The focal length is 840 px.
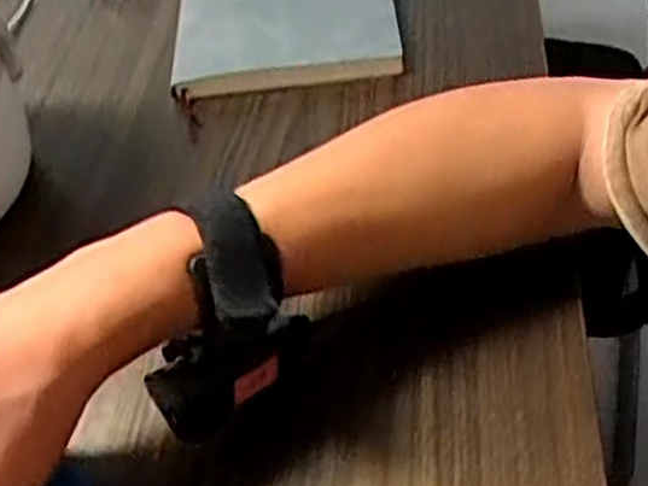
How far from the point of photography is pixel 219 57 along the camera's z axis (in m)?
0.573

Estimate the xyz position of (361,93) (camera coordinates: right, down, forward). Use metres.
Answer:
(0.024, -0.092, 0.524)

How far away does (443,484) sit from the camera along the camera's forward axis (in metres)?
0.335

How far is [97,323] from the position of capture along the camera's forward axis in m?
0.289

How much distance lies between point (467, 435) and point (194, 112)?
273 millimetres

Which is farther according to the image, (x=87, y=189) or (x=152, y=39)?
(x=152, y=39)

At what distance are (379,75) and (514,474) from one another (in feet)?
0.905

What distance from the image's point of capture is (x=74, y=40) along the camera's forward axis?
2.052 ft

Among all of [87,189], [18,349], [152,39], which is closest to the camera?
[18,349]

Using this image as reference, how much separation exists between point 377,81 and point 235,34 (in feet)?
0.359

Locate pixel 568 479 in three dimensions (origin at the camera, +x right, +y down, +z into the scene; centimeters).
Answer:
(9.9, 9.5, 32.9)

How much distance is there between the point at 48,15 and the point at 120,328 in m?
0.416

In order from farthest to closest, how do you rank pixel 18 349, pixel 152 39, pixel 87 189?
pixel 152 39 > pixel 87 189 > pixel 18 349

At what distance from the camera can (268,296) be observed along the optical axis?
1.014ft

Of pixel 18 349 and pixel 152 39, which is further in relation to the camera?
pixel 152 39

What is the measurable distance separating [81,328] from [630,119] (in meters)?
0.219

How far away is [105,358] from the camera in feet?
0.966

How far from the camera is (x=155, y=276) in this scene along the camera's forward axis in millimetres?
300

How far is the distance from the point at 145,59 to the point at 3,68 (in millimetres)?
131

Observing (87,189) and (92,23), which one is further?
(92,23)

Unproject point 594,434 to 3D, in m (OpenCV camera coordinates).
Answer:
(0.112, 0.079, 0.339)

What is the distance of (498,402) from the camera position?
360 mm

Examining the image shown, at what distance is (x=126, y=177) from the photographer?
506mm
